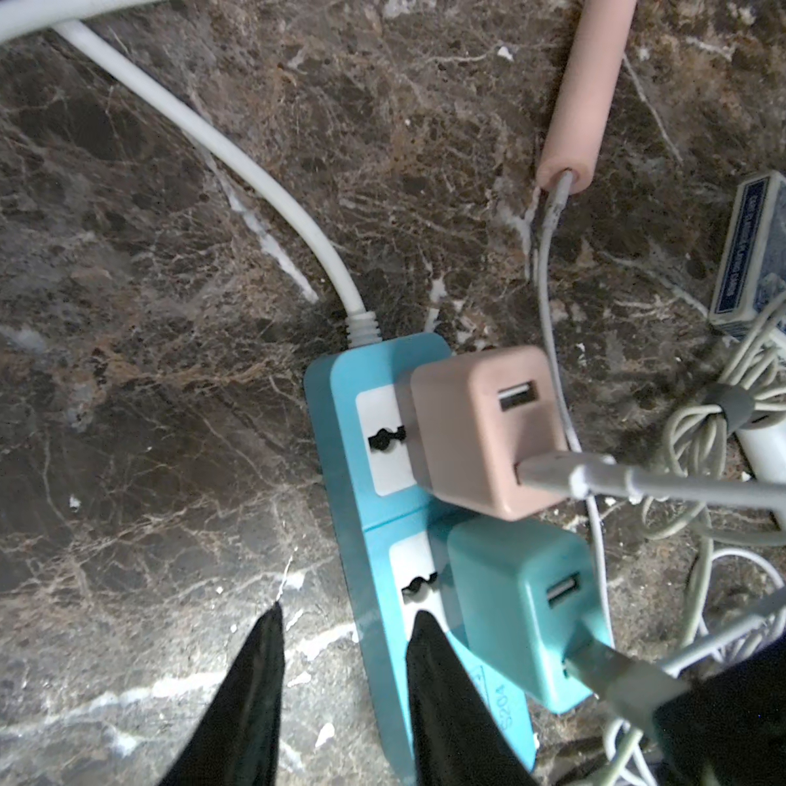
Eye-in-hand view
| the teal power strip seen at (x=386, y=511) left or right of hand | Right |
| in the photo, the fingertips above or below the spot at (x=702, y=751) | Above |
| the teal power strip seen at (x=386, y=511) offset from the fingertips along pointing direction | 52mm |
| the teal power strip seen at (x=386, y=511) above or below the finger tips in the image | Above |
